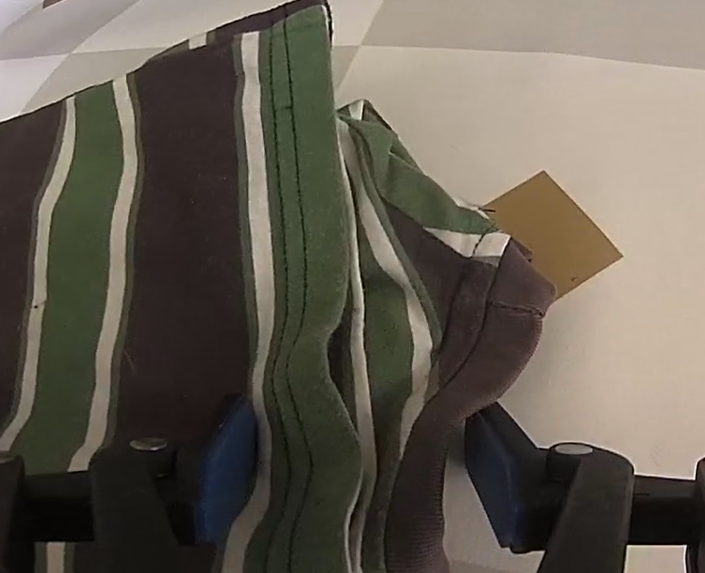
I'm wondering how far the spot at 512,437 is from the spot at 534,213.
[A] 11.5 cm [B] 18.0 cm [C] 7.3 cm
[A] 11.5 cm
So how far away from us is the spot at 560,399 in this picture?
[A] 17.3 cm [B] 26.2 cm [C] 39.6 cm [D] 60.0 cm
[A] 17.3 cm
Which is at less depth: the spot at 702,27 or the spot at 512,437?
[A] the spot at 702,27 [B] the spot at 512,437
[B] the spot at 512,437
Which would the camera see as farther away: the spot at 321,149 or the spot at 534,213?
[A] the spot at 534,213 [B] the spot at 321,149
[A] the spot at 534,213
Could you tell me how far apart the spot at 446,96 and the spot at 386,261 really are?
[A] 4.2 cm [B] 5.9 cm [C] 8.4 cm [D] 11.8 cm
[D] 11.8 cm
